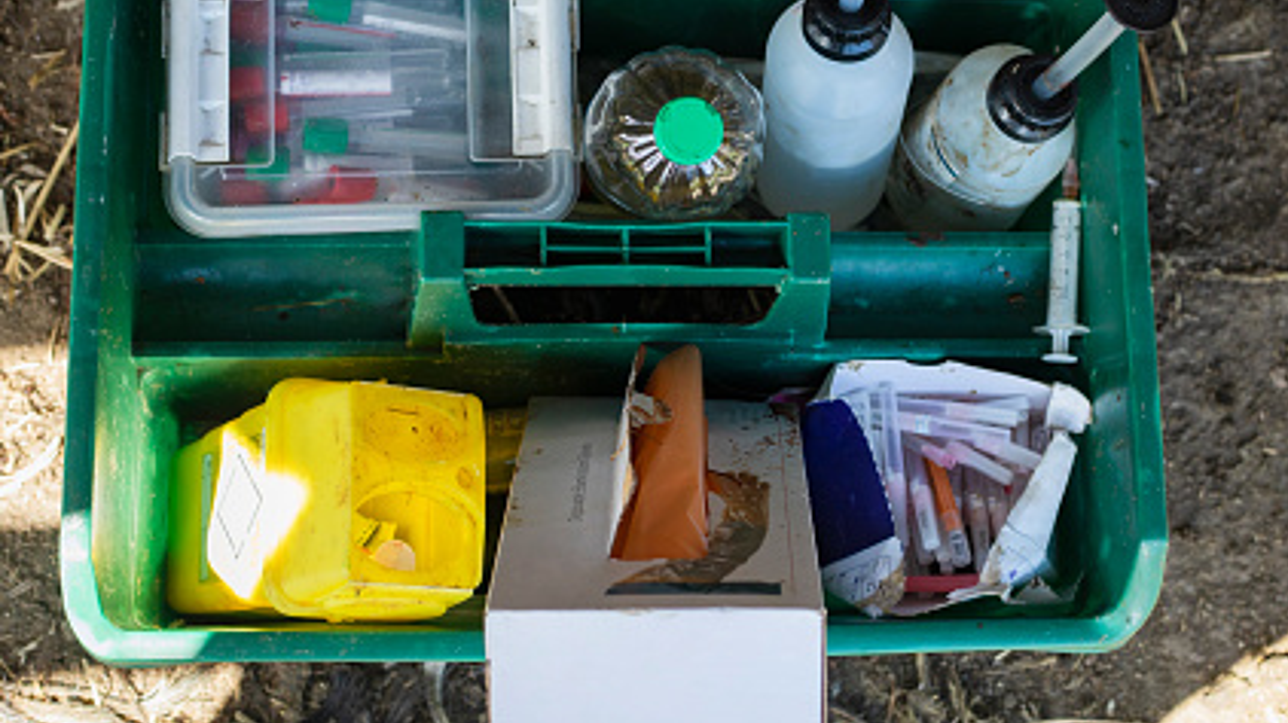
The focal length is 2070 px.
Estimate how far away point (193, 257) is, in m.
0.763
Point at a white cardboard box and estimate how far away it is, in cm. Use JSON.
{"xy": [654, 617], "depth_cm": 66.9}
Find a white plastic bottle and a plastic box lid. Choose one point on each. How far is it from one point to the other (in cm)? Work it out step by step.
White plastic bottle: pixel (834, 89), depth ≈ 72.5 cm
Plastic box lid: pixel (367, 80), depth ≈ 77.3 cm
Difference in the image plane ≈ 17.3 cm
Depth difference = 77.3 - 72.5 = 4.8 cm
Total distance = √(difference in the image plane² + depth difference²) = √(17.3² + 4.8²) = 18.0 cm
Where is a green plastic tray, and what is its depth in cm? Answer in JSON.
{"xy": [437, 337], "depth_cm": 76.1}
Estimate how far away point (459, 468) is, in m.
0.732
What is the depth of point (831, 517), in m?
0.755
